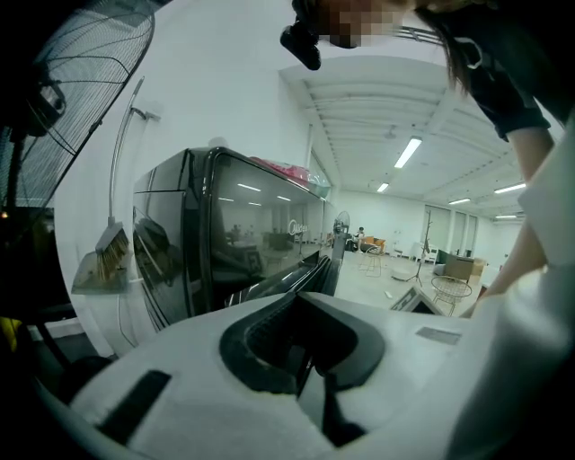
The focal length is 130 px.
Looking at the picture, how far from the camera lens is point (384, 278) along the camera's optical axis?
257.1cm

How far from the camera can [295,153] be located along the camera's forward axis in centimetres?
170.9

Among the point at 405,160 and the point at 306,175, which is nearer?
the point at 306,175

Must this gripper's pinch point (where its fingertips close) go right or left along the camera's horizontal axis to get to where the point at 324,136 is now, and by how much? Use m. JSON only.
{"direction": "right", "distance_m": 0.702}

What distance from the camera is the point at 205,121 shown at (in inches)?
23.80

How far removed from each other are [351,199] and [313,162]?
320.9cm

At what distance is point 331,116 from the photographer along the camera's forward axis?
186.7 cm

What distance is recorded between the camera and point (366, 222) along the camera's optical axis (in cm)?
513.4

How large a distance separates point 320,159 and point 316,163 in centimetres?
14.1

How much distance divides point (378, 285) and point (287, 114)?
124.70 inches

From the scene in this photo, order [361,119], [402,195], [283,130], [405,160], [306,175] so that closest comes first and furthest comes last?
[306,175]
[283,130]
[361,119]
[405,160]
[402,195]

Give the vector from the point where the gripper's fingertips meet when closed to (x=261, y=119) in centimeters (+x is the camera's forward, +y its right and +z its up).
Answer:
(89.5, -26.0, 103.4)

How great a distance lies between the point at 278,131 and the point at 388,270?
3.960 metres

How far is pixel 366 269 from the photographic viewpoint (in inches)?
124.36

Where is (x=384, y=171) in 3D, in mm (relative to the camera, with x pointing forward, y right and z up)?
(3437, 2846, 1747)

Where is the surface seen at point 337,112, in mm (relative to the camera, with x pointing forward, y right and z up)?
(1752, 765, 1897)

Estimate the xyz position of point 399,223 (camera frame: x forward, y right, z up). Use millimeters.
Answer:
(4664, 4420, 236)

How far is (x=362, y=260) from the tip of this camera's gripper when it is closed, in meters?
4.421

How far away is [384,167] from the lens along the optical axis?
3.234 m

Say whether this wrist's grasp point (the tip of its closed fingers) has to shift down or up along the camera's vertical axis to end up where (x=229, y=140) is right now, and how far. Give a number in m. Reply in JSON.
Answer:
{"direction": "up", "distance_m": 0.665}

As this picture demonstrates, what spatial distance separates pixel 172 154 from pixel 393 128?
297.2 centimetres

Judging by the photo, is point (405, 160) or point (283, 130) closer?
point (283, 130)

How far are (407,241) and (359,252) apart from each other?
7.032 feet

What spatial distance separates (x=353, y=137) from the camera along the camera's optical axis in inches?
90.76

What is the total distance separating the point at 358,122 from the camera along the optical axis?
1.851m

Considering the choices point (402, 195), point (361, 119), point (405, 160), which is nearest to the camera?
point (361, 119)

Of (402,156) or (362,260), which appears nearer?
(402,156)
